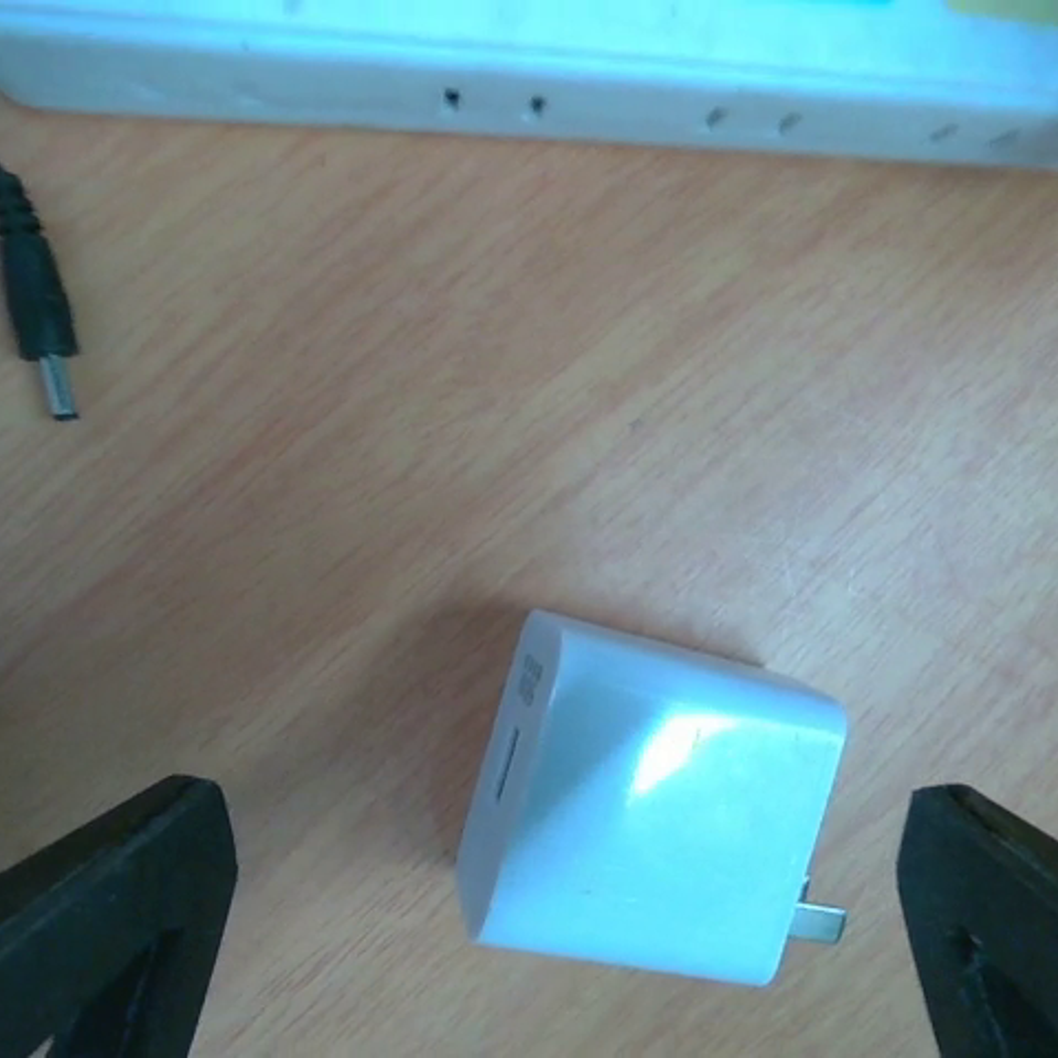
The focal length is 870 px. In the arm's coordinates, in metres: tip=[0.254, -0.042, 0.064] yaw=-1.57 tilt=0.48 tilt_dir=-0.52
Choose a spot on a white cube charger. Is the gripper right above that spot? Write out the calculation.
White cube charger: pixel (653, 787)
Going straight down, the gripper lands at: (511, 739)
Offset right in the picture ≈ 0.021 m
Offset up in the picture ≈ -0.007 m
Picture right, in the arm's axes = (cos(yaw), sin(yaw)) = (cos(-1.57), sin(-1.57)) = (0.001, -1.000)
Picture up, in the arm's axes = (-sin(yaw), cos(yaw)) = (1.000, 0.001)
Move = offset right · picture right + offset up · picture up = 0.021 · (0.001, -1.000) + (-0.007) · (1.000, 0.001) = (-0.007, -0.021) m
Goal = tip + move = (0.254, -0.042) + (-0.007, -0.021) = (0.247, -0.063) m
Length of the move = √((-0.007)² + (-0.021)²) = 0.022 m
Lined up (within 0.02 m)? 0.022 ≥ 0.02, so no
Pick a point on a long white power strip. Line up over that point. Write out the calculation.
Long white power strip: pixel (992, 82)
Going straight down, the gripper lands at: (511, 739)
Offset right in the picture ≈ 0.074 m
Offset up in the picture ≈ 0.101 m
Picture right, in the arm's axes = (cos(yaw), sin(yaw)) = (cos(-1.57), sin(-1.57)) = (0.001, -1.000)
Picture up, in the arm's axes = (-sin(yaw), cos(yaw)) = (1.000, 0.001)
Move = offset right · picture right + offset up · picture up = 0.074 · (0.001, -1.000) + 0.101 · (1.000, 0.001) = (0.101, -0.074) m
Goal = tip + move = (0.254, -0.042) + (0.101, -0.074) = (0.355, -0.116) m
Length of the move = √(0.101² + (-0.074)²) = 0.125 m
Lined up before the move (within 0.02 m)? 0.125 ≥ 0.02, so no
